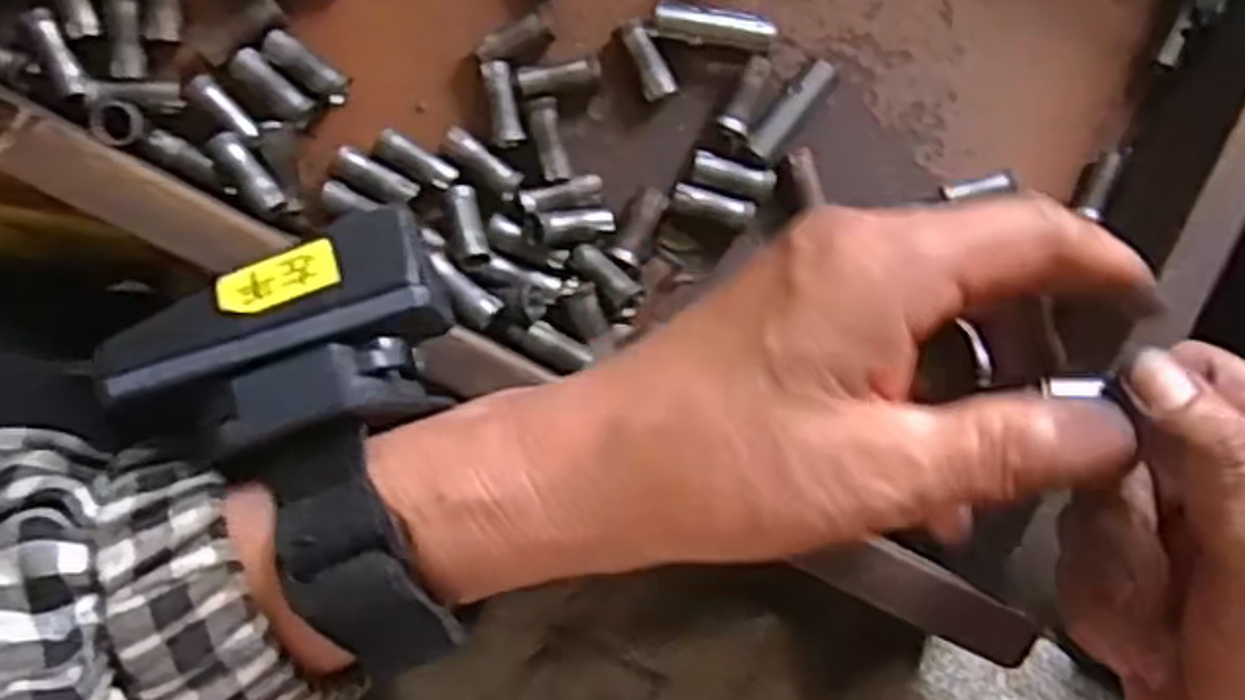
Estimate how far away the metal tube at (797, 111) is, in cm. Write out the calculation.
Edges: (829, 62), (753, 158)
Physical size: about 3.9 cm
Apparent size = sqrt((829 - 753)^2 + (158 - 62)^2) = 122 px
Focal length: about 1110 px
Depth = focal length * physical size / apparent size = 1110 * 3.9 / 122 = 35.5 cm
